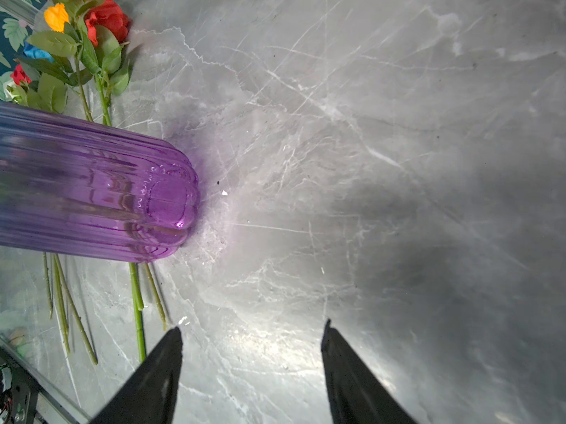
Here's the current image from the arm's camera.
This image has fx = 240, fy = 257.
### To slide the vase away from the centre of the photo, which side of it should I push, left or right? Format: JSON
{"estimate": "right"}

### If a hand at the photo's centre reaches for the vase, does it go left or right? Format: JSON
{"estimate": "left"}

